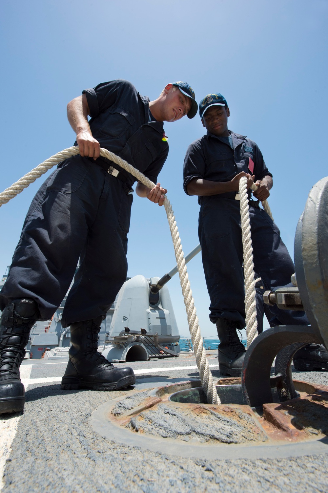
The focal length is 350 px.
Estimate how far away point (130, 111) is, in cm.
178.5
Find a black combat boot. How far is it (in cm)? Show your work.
Location: (92, 362)
Edge pixels: (70, 326), (109, 389)
Apparent size = sqrt((109 - 70)^2 + (389 - 326)^2) = 74 px
Physical size ≈ 32.7 cm
Distance from the camera = focal length * physical size / apparent size = 350 * 32.7 / 74 = 154.7 cm
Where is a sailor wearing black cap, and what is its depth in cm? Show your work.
Location: (225, 226)
Edge pixels: (215, 93), (238, 375)
Apparent size = sqrt((238 - 215)^2 + (375 - 93)^2) = 283 px
Physical size ≈ 163.2 cm
Distance from the camera = focal length * physical size / apparent size = 350 * 163.2 / 283 = 201.8 cm
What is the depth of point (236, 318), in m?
1.804
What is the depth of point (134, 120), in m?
1.794
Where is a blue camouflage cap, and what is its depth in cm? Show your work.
Location: (189, 95)
Edge pixels: (180, 80), (195, 115)
Apparent size = sqrt((195 - 180)^2 + (115 - 80)^2) = 38 px
Physical size ≈ 20.8 cm
Distance from the camera = focal length * physical size / apparent size = 350 * 20.8 / 38 = 191.6 cm
